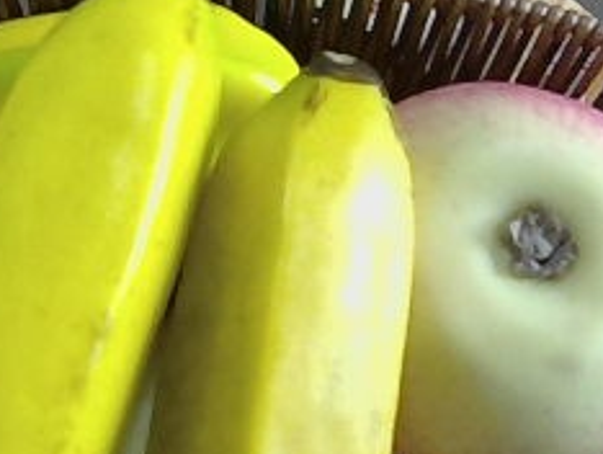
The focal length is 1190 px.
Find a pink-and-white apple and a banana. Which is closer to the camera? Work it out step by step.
Pink-and-white apple: pixel (560, 308), depth ≈ 21.0 cm
Banana: pixel (279, 346), depth ≈ 18.1 cm
Comparison: 18.1 < 21.0
Closer: banana
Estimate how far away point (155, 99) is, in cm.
19.8
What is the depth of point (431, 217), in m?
0.22
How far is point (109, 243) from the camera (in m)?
0.19
